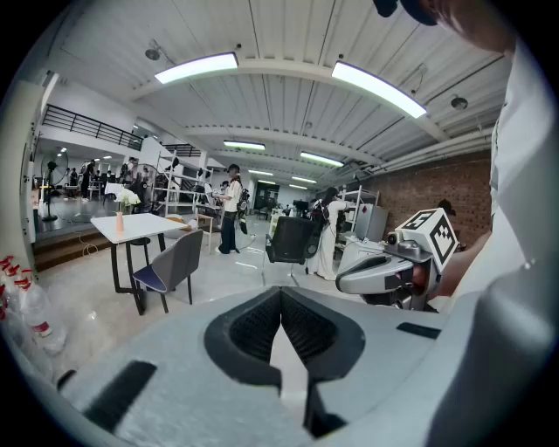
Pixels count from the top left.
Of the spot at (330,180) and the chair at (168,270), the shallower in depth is the chair at (168,270).
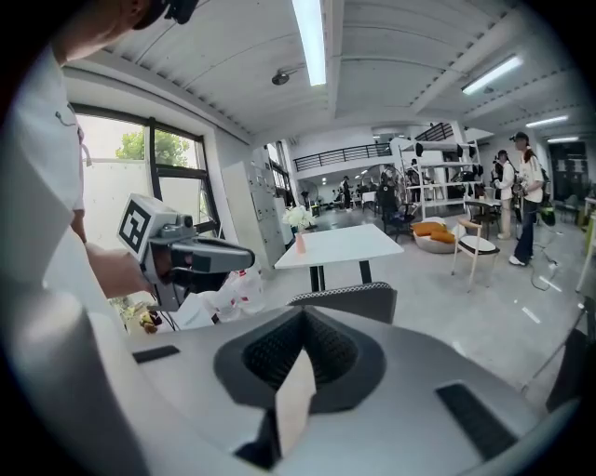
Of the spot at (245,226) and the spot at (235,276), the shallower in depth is the spot at (235,276).
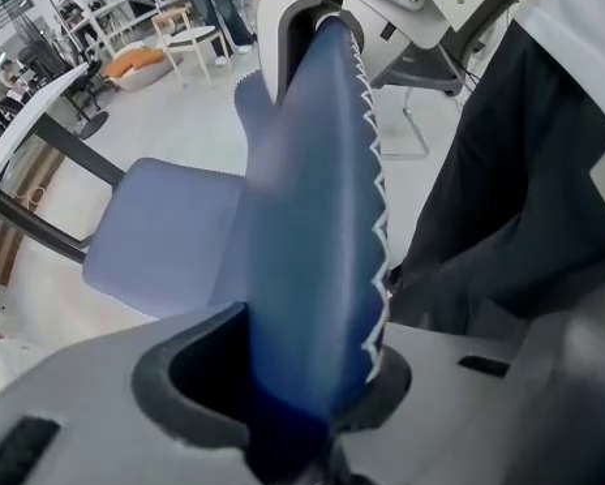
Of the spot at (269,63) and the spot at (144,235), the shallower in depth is the spot at (269,63).
